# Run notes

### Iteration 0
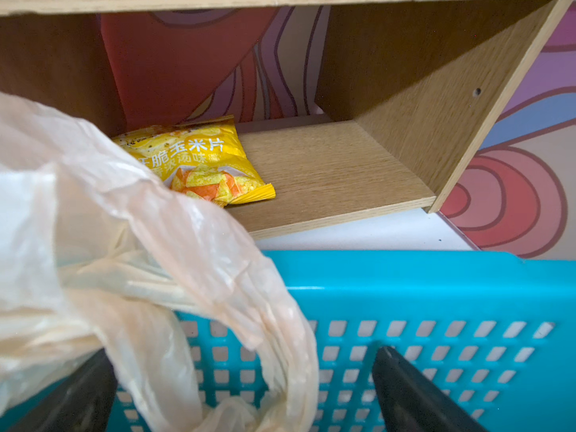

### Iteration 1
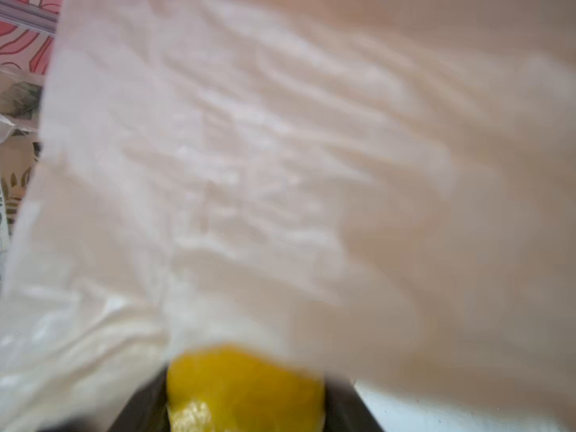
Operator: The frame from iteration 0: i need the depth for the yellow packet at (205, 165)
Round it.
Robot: 22 cm

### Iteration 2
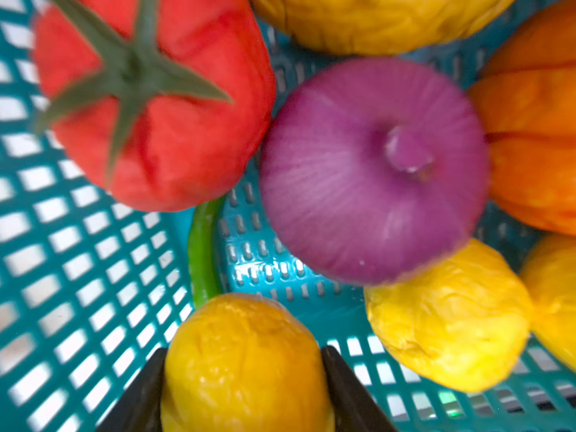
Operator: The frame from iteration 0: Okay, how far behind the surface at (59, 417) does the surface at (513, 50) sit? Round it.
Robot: 14 cm
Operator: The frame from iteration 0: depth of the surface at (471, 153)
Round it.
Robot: 25 cm
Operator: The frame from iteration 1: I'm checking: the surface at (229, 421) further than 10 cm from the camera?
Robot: No
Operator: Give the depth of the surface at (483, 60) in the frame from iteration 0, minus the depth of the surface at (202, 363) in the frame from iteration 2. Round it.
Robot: 15 cm
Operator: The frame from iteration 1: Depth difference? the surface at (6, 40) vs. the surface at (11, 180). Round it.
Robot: 25 cm
